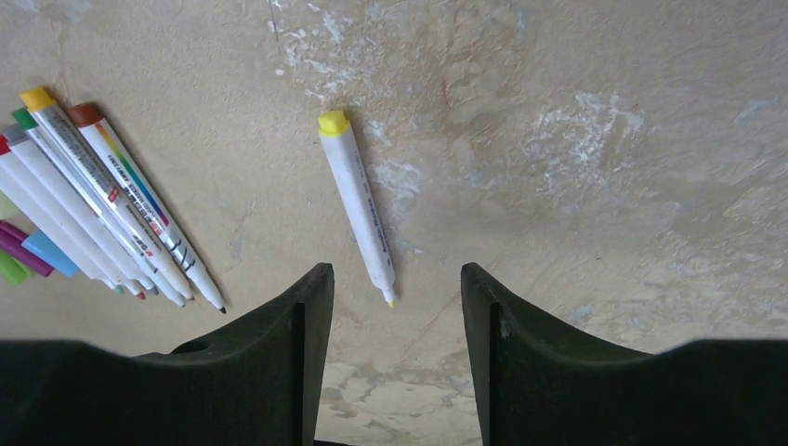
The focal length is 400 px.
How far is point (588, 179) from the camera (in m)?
0.164
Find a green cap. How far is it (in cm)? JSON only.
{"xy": [20, 113], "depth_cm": 17.1}
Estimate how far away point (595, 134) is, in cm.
15.2
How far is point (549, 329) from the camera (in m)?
0.086
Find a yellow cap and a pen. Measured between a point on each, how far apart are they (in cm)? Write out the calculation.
Yellow cap: at (334, 124), depth ≈ 15.4 cm
Pen: at (91, 123), depth ≈ 17.0 cm
Gap across the image ≈ 10.8 cm
Depth gap = 17.0 − 15.4 = 1.6 cm
Total distance = √(gap across the image² + depth gap²) = √(10.8² + 1.6²) = 10.9 cm
